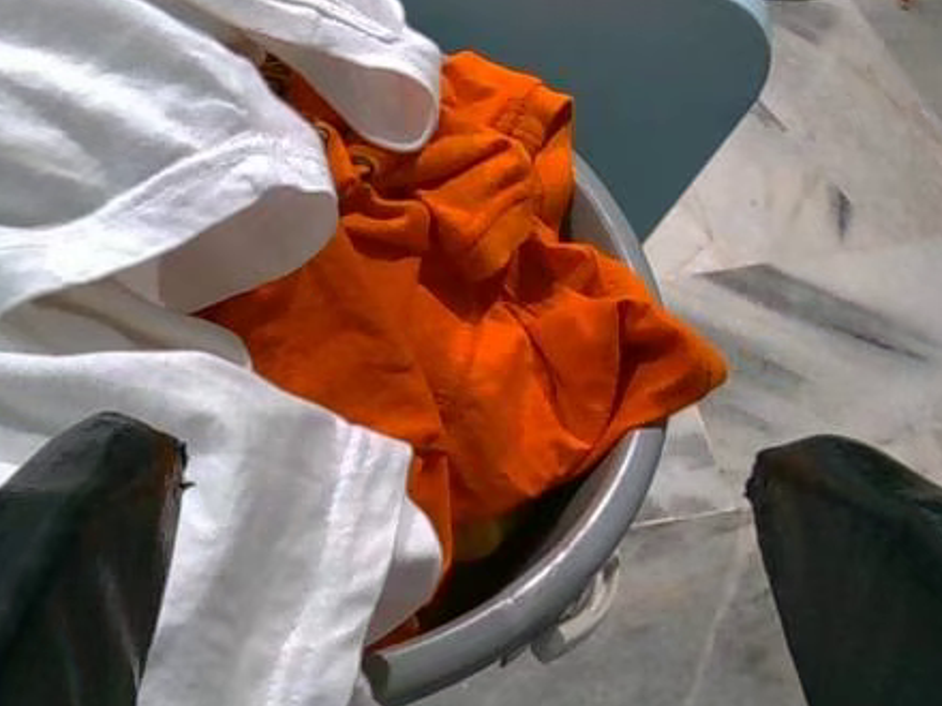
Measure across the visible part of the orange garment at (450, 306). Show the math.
Real size: about 16.0 cm
Endpoints: (308, 86), (563, 479)
Size in pixels = sqrt((563 - 308)^2 + (479 - 86)^2) = 468 px
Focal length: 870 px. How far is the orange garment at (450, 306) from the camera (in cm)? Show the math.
Distance = focal length * real size / size in pixels = 870 * 16.0 / 468 = 29.7 cm
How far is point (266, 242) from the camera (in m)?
0.219
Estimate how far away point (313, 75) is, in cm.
27.7
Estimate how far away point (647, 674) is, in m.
0.862
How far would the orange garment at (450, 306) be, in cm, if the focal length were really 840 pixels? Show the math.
Distance = focal length * real size / size in pixels = 840 * 16.0 / 468 = 28.7 cm
